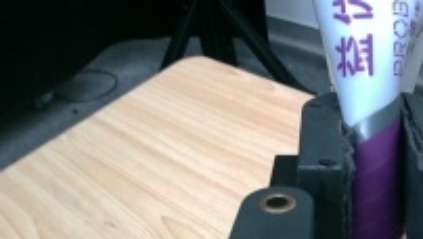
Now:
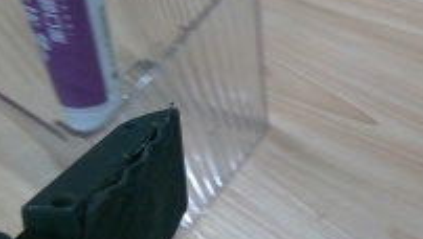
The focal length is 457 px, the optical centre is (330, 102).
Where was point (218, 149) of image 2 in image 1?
out of view
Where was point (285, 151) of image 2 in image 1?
out of view
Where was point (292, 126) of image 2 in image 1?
out of view
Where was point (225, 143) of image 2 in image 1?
out of view
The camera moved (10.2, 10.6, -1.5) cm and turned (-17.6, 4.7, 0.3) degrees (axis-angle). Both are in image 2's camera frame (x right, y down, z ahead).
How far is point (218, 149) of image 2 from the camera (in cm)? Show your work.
Match in image 1: out of view, so can't triangulate
Depth by eye ≈ 21.1 cm
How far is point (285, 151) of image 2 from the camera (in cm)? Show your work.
Match in image 1: out of view, so can't triangulate
Depth by eye ≈ 25.0 cm
